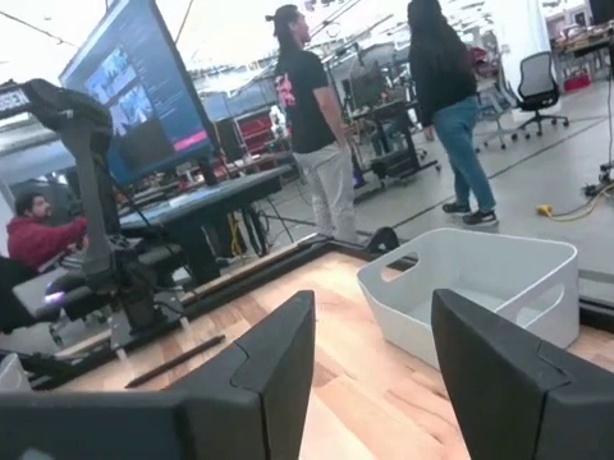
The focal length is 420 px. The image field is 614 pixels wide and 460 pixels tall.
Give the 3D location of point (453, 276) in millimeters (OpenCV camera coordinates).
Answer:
(183, 58, 504)

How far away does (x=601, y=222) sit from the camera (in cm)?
243.0

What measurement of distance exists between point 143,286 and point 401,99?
4.715 m

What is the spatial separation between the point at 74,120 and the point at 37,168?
4640 millimetres

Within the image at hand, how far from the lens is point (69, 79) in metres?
1.331

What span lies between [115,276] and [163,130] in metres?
0.606

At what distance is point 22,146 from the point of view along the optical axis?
4508mm

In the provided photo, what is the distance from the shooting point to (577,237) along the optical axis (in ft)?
7.778

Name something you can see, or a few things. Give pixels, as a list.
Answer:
- bin (471, 293)

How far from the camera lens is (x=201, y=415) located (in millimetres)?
39

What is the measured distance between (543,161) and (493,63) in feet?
6.105

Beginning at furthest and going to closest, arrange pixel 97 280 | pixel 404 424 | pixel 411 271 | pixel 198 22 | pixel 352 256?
pixel 198 22, pixel 352 256, pixel 97 280, pixel 411 271, pixel 404 424

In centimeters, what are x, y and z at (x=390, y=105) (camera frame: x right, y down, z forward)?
(100.4, -148.7, 489.2)

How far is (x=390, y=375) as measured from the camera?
40.3 centimetres

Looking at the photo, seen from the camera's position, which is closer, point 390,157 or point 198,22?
point 198,22

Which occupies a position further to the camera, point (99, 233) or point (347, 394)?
point (99, 233)

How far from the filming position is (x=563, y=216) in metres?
2.696

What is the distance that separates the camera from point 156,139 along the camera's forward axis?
1196 millimetres
